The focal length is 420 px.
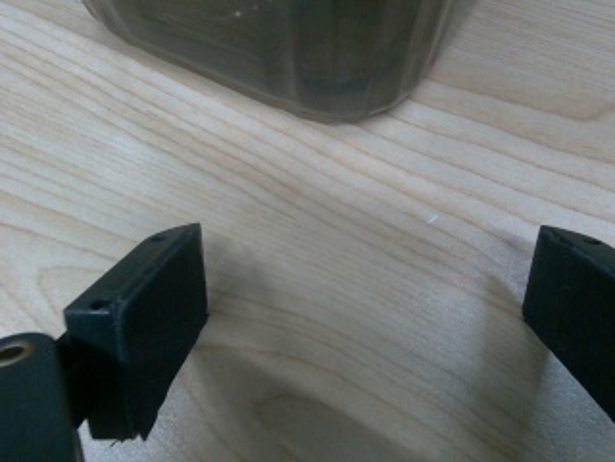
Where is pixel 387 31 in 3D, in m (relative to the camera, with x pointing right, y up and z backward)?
(0.022, 0.056, -0.115)

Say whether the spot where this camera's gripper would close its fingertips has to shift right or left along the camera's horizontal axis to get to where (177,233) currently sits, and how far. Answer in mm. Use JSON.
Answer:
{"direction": "left", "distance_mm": 39}

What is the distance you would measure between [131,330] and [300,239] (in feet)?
0.181

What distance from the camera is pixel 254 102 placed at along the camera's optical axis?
0.135 m

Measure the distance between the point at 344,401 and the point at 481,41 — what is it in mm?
128

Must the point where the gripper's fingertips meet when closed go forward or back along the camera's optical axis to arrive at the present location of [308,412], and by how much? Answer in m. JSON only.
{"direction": "back", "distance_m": 0.021}

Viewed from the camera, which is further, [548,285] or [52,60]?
[52,60]

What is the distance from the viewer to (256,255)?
0.110 meters

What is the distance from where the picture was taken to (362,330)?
9.9 centimetres

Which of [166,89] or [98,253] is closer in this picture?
[98,253]

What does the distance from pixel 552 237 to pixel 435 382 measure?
40mm

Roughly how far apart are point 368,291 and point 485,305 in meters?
0.029

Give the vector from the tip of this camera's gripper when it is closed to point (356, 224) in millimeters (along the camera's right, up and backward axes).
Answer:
(0, 8, -1)

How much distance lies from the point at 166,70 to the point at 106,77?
0.020 metres

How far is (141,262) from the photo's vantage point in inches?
2.87

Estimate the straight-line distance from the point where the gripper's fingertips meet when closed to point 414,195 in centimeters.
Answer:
2.4

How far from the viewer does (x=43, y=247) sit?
114mm

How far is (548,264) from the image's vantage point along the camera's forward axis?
0.262ft

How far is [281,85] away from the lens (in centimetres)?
12.9

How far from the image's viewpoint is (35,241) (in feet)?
0.376

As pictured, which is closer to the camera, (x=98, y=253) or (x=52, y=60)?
(x=98, y=253)

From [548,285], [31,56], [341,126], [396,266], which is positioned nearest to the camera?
[548,285]

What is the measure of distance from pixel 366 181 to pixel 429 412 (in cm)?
6.2

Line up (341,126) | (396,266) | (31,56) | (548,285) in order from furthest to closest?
1. (31,56)
2. (341,126)
3. (396,266)
4. (548,285)

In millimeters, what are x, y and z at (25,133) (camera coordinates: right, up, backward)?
(-87, 30, -133)

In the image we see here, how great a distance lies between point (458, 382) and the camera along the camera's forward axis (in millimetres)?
93

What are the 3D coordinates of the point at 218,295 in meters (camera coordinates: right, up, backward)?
(-0.022, -0.016, -0.105)
